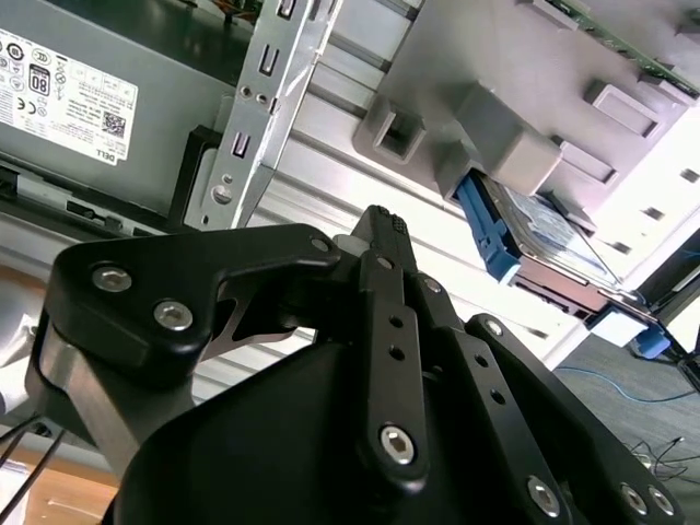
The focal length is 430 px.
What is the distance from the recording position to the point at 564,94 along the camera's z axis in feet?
1.07

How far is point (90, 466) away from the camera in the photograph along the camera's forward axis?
857 mm

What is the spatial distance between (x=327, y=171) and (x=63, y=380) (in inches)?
12.38

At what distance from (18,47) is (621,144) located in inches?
15.52

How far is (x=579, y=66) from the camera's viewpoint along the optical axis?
31.6cm

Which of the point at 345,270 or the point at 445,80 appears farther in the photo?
the point at 445,80

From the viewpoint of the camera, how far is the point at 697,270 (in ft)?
3.52

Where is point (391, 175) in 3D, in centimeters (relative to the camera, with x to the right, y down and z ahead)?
(3.6, -7.3, 37.5)

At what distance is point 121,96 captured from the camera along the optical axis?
194 mm

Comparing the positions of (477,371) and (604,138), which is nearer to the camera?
(477,371)

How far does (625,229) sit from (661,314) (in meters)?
1.19

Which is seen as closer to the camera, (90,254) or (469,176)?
(90,254)

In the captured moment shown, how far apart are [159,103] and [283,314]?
0.14 m

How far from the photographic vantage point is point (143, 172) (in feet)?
0.70

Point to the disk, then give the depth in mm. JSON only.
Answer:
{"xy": [537, 235], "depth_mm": 266}

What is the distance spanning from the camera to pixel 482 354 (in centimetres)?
9.6

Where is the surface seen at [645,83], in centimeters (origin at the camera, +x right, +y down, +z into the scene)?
(21.8, -13.0, 31.5)

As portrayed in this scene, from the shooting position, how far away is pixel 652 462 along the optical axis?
1852 millimetres
